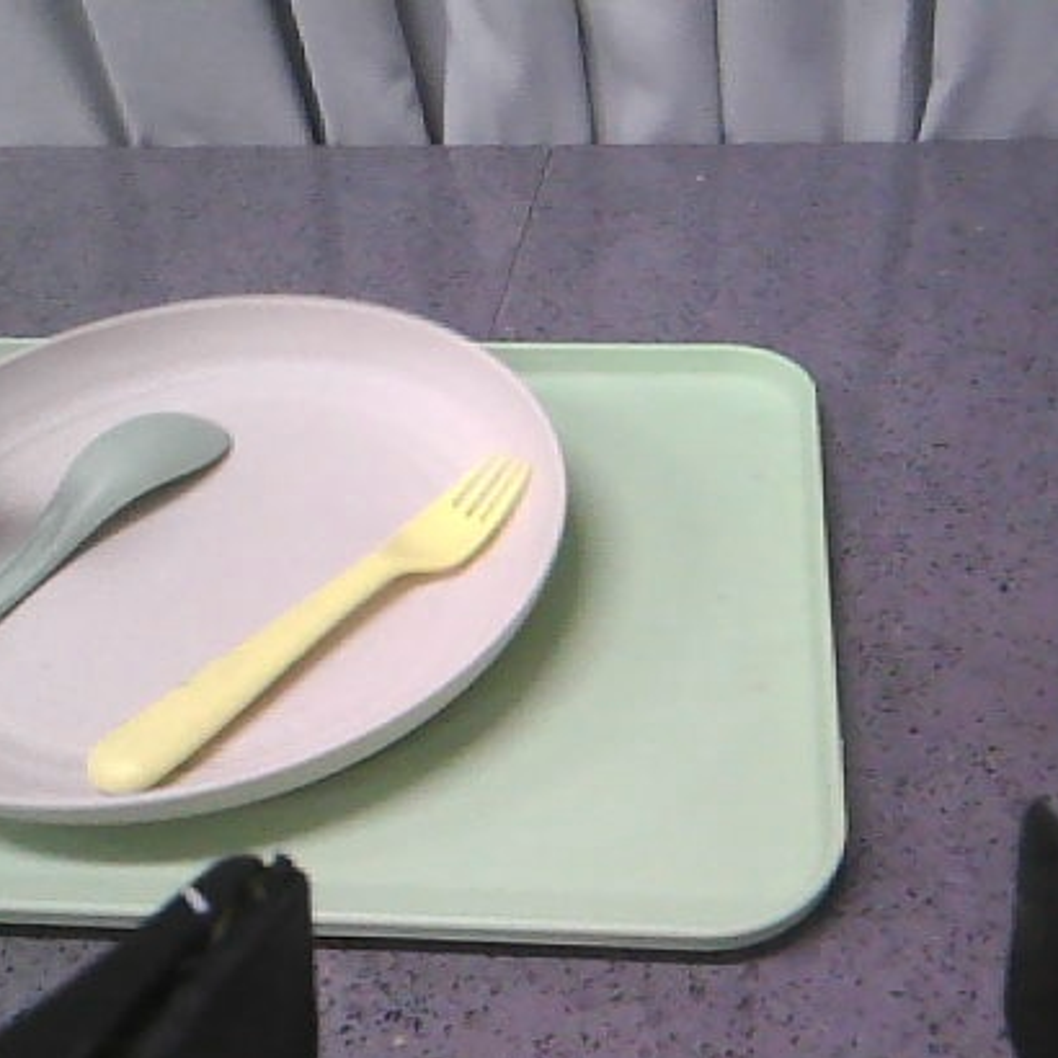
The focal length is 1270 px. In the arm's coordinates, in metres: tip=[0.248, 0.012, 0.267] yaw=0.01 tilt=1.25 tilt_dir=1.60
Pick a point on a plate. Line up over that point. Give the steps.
Plate: pixel (357, 406)
Spot straight below the gripper: below the image
Error right in the image ≈ -0.112 m
Error up in the image ≈ 0.333 m
Image right, in the arm's axes = (cos(yaw), sin(yaw)) = (cos(0.01), sin(0.01)) = (1.000, 0.010)
Image up, in the arm's axes = (-sin(yaw), cos(yaw)) = (-0.010, 1.000)
Move = error right * image right + error up * image up = -0.112 * (1.000, 0.010) + 0.333 * (-0.010, 1.000) = (-0.115, 0.332) m
New position = tip + move = (0.248, 0.012) + (-0.115, 0.332) = (0.133, 0.344) m
Distance to move = sqrt((-0.115)^2 + 0.332^2) = 0.351 m
Lined up already (within 0.02 m)? 0.351 >= 0.02, so no
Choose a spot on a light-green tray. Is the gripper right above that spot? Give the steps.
Light-green tray: pixel (630, 785)
Spot straight below the gripper: below the image
Error right in the image ≈ -0.014 m
Error up in the image ≈ 0.159 m
Image right, in the arm's axes = (cos(yaw), sin(yaw)) = (cos(0.01), sin(0.01)) = (1.000, 0.010)
Image up, in the arm's axes = (-sin(yaw), cos(yaw)) = (-0.010, 1.000)
Move = error right * image right + error up * image up = -0.014 * (1.000, 0.010) + 0.159 * (-0.010, 1.000) = (-0.016, 0.159) m
New position = tip + move = (0.248, 0.012) + (-0.016, 0.159) = (0.232, 0.171) m
Distance to move = sqrt((-0.016)^2 + 0.159^2) = 0.160 m
Lined up (within 0.02 m)? 0.160 >= 0.02, so no
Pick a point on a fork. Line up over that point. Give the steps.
Fork: pixel (138, 754)
Spot straight below the gripper: below the image
Error right in the image ≈ -0.143 m
Error up in the image ≈ 0.165 m
Image right, in the arm's axes = (cos(yaw), sin(yaw)) = (cos(0.01), sin(0.01)) = (1.000, 0.010)
Image up, in the arm's axes = (-sin(yaw), cos(yaw)) = (-0.010, 1.000)
Move = error right * image right + error up * image up = -0.143 * (1.000, 0.010) + 0.165 * (-0.010, 1.000) = (-0.145, 0.164) m
New position = tip + move = (0.248, 0.012) + (-0.145, 0.164) = (0.103, 0.176) m
Distance to move = sqrt((-0.145)^2 + 0.164^2) = 0.219 m
Lined up already (within 0.02 m)? 0.219 >= 0.02, so no
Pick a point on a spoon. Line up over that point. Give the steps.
Spoon: pixel (156, 450)
Spot straight below the gripper: below the image
Error right in the image ≈ -0.175 m
Error up in the image ≈ 0.302 m
Image right, in the arm's axes = (cos(yaw), sin(yaw)) = (cos(0.01), sin(0.01)) = (1.000, 0.010)
Image up, in the arm's axes = (-sin(yaw), cos(yaw)) = (-0.010, 1.000)
Move = error right * image right + error up * image up = -0.175 * (1.000, 0.010) + 0.302 * (-0.010, 1.000) = (-0.178, 0.300) m
New position = tip + move = (0.248, 0.012) + (-0.178, 0.300) = (0.070, 0.312) m
Distance to move = sqrt((-0.178)^2 + 0.300^2) = 0.349 m
Lined up already (within 0.02 m)? 0.349 >= 0.02, so no
